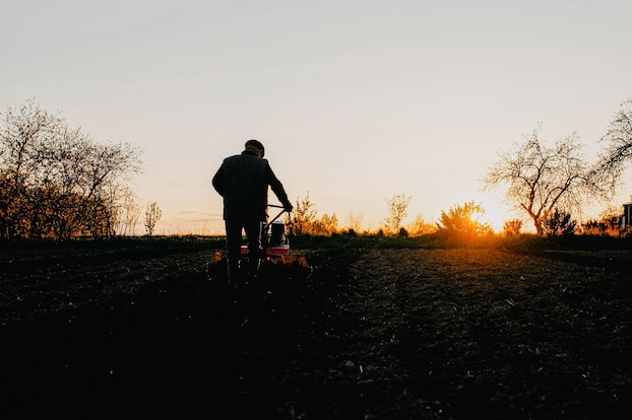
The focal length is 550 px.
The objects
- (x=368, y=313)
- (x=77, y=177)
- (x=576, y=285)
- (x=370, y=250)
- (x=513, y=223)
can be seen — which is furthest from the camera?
(x=513, y=223)

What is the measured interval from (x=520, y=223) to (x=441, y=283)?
847 inches

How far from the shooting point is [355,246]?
1809 cm

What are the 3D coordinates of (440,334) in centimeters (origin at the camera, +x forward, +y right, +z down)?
(575, 131, 131)

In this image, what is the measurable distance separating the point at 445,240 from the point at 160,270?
10744mm

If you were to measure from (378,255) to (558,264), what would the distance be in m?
4.85

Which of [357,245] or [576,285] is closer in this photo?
[576,285]

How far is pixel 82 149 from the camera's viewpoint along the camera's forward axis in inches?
842

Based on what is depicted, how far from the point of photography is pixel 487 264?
37.4 feet

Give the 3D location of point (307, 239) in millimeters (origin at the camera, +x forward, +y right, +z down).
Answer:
(20170, -318, 1110)

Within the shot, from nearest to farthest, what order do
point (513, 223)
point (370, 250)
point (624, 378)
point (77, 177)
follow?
point (624, 378) → point (370, 250) → point (77, 177) → point (513, 223)

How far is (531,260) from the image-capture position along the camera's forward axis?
39.4 ft

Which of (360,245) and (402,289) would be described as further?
(360,245)

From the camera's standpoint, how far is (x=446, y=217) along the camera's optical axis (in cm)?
2051

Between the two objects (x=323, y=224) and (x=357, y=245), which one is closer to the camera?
(x=357, y=245)

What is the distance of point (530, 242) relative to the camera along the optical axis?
1782 cm

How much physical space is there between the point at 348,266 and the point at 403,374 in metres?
6.96

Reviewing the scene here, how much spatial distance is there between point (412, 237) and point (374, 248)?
4.22 metres

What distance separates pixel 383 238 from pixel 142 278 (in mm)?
12548

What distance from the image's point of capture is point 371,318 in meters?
6.65

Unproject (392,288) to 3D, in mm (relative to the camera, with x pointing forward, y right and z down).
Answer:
(8681, 1222, 1254)

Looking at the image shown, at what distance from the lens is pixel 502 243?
56.3 feet

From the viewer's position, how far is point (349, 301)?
7636mm
